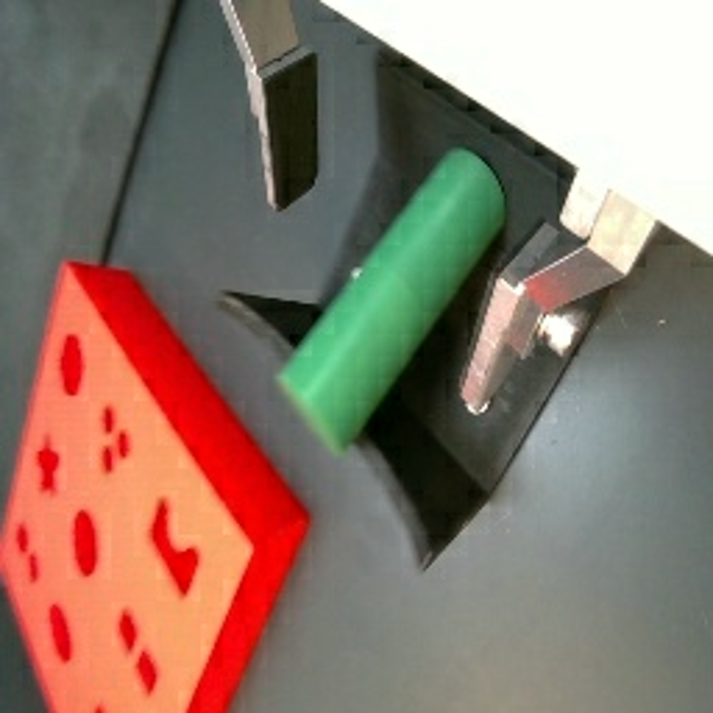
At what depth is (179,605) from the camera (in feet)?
0.813

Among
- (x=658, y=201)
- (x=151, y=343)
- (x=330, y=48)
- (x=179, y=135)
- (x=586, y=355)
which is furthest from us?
(x=179, y=135)

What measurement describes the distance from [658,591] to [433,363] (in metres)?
0.112

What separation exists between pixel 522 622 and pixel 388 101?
188 millimetres

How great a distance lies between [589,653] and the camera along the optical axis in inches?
7.11

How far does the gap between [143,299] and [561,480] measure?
0.993ft

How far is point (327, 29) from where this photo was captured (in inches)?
9.87

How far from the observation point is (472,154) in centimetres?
17.2

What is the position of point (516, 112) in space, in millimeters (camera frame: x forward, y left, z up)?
(72, -28, 31)

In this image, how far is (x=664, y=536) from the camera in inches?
6.56

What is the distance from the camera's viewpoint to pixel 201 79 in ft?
1.014

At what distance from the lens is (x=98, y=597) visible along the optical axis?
296 millimetres

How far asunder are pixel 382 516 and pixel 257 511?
6.8cm

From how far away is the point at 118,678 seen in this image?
283mm

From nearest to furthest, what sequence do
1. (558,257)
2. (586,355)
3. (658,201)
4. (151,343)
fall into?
1. (658,201)
2. (558,257)
3. (586,355)
4. (151,343)

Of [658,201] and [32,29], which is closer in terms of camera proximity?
[658,201]

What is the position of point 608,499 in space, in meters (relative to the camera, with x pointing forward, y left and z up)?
(0.177, -0.106, -0.043)

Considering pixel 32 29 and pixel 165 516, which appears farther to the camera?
pixel 32 29

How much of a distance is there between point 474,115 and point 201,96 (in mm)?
219

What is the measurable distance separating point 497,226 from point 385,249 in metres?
0.048

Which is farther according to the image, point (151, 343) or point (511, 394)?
point (151, 343)

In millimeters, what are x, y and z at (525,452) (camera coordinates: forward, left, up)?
(194, -79, -31)

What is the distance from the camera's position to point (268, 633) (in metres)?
0.278
